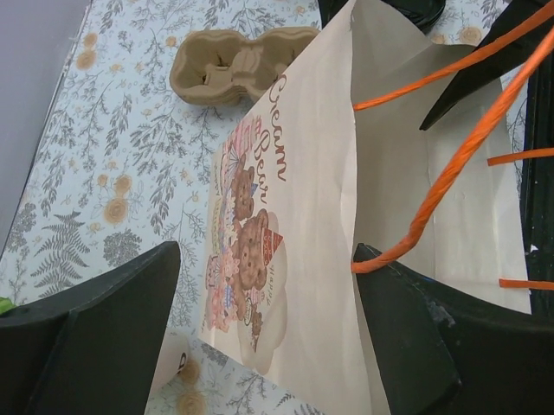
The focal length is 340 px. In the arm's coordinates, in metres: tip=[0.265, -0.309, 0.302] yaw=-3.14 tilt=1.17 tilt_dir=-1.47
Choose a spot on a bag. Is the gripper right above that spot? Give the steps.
Bag: pixel (299, 199)
Where the gripper would land: (319, 288)
Offset right in the picture ≈ 0.011 m (measured in the arm's xy plane; from this camera angle, the point appears left of the landing spot)
Offset up in the picture ≈ 0.033 m
Picture right, in the arm's axes = (cos(yaw), sin(yaw)) = (cos(-3.14), sin(-3.14)) = (-1.000, -0.002)
Picture up, in the arm's axes = (-sin(yaw), cos(yaw)) = (0.002, -1.000)
Move = offset right * picture right + offset up * picture up = 0.011 * (-1.000, -0.002) + 0.033 * (0.002, -1.000) = (-0.011, -0.033) m
New position = tip + move = (0.265, -0.309) + (-0.011, -0.033) = (0.254, -0.342) m
Length of the move = sqrt((-0.011)^2 + (-0.033)^2) = 0.035 m
Lined up (within 0.02 m)? 0.035 >= 0.02, so no
